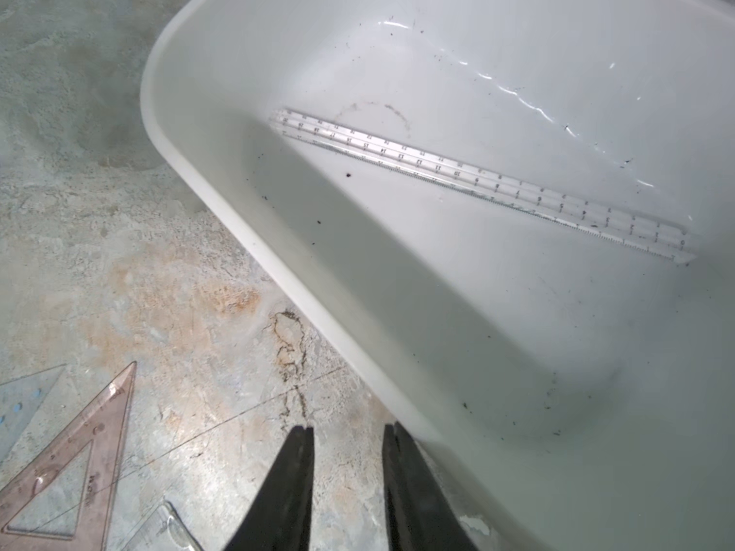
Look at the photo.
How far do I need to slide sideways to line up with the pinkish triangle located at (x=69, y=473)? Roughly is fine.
Roughly 13 cm left.
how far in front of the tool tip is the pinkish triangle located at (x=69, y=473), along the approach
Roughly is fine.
Roughly 4 cm ahead of the tips.
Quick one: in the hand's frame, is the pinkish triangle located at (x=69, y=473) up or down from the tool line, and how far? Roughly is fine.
Nudge it 7 cm down.
